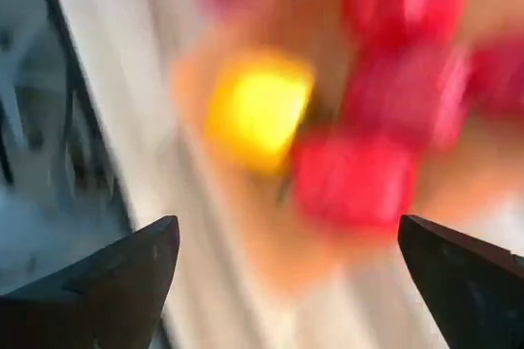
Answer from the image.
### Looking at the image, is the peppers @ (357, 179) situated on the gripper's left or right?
Right.

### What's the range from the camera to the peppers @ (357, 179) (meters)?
0.188m.

